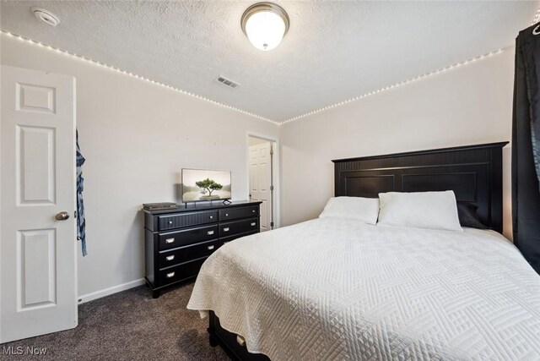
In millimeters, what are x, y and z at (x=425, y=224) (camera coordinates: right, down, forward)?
(1481, 417, 1835)

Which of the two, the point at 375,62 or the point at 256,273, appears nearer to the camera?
the point at 256,273

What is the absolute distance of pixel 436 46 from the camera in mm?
1819

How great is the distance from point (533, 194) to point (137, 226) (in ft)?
12.1

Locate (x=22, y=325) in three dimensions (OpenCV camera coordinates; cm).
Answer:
(-189, 111, 147)

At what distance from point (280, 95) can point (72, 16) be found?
6.91 feet

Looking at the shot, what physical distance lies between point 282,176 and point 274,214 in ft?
2.67

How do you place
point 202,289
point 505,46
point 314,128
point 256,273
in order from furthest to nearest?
1. point 314,128
2. point 505,46
3. point 202,289
4. point 256,273

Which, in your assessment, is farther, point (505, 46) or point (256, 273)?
point (505, 46)

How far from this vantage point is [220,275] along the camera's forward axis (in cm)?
128

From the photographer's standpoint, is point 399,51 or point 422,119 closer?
point 399,51

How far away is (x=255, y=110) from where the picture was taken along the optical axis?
133 inches

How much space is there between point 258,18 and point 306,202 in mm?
2798

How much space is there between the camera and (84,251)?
6.06ft

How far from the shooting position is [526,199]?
146 cm

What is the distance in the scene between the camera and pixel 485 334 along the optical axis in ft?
1.84

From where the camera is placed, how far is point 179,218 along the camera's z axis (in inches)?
86.6

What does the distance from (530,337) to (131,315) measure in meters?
2.47

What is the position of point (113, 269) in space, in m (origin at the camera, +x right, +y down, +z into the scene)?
(-1.73, 0.98, 2.14)

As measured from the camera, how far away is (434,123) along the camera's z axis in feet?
7.50

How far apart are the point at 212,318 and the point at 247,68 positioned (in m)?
2.37

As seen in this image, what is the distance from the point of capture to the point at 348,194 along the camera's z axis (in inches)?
114

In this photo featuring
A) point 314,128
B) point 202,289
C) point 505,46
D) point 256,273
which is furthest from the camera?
point 314,128
